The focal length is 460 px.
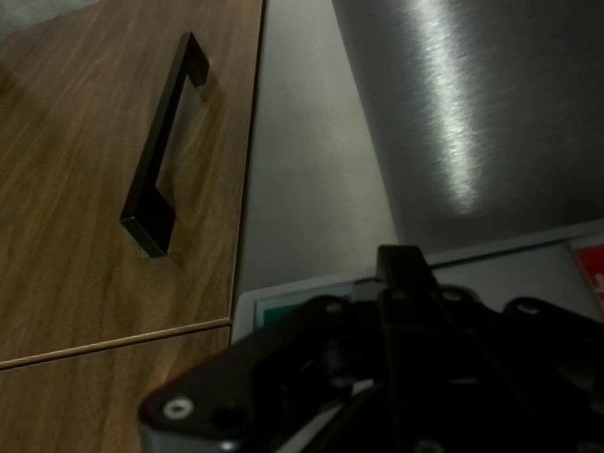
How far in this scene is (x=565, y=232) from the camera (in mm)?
170

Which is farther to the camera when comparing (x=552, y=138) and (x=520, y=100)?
(x=520, y=100)

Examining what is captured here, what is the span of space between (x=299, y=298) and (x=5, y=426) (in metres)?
0.161

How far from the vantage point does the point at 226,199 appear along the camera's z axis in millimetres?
289

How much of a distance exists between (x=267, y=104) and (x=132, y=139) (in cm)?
13.1

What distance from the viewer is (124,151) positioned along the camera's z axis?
0.367m

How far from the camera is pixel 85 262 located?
0.291 metres

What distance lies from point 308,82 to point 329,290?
0.578 ft

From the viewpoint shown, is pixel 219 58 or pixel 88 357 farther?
pixel 219 58

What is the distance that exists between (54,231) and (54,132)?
150 millimetres

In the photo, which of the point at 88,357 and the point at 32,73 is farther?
the point at 32,73

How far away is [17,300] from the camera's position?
0.945 ft

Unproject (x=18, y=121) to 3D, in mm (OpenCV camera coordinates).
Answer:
(-287, -107, 476)

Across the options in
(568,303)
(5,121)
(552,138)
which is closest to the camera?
(568,303)

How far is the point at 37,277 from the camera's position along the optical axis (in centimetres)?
29.6

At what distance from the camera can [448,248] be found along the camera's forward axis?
0.625 feet

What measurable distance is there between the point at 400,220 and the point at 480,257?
0.144 ft

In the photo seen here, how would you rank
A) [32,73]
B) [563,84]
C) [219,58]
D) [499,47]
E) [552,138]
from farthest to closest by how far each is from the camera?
[32,73]
[219,58]
[499,47]
[563,84]
[552,138]

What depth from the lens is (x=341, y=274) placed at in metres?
0.192

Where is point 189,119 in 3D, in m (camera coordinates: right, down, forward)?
(-0.089, -0.085, 0.369)

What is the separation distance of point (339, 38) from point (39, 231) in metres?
0.256

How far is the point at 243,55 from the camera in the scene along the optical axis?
0.416m

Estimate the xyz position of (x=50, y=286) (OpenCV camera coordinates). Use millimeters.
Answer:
(-154, 37, 287)
